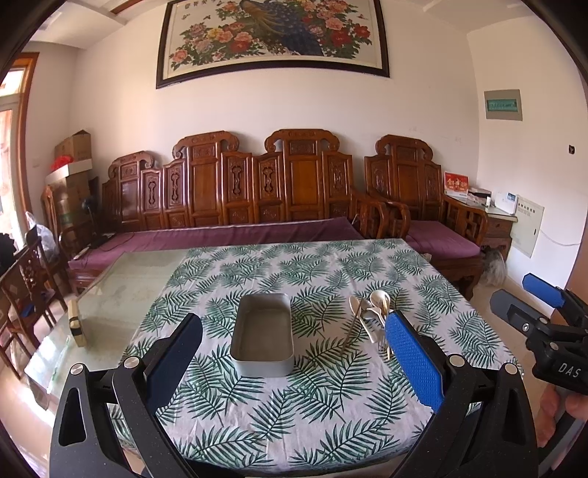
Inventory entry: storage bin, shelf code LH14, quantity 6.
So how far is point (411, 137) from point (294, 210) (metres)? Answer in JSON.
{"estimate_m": 1.10}
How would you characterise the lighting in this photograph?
The scene is brightly and fairly evenly lit.
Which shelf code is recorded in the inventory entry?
The recorded shelf code is LH14.
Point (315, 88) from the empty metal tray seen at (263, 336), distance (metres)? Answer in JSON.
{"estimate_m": 1.61}
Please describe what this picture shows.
The picture shows a room with carved wooden seating along the wall and, in front of a robotic gripper, a table covered with a leaf-patterned cloth that holds an empty grey tray and a group of utensils.
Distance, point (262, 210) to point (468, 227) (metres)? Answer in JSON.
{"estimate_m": 1.48}
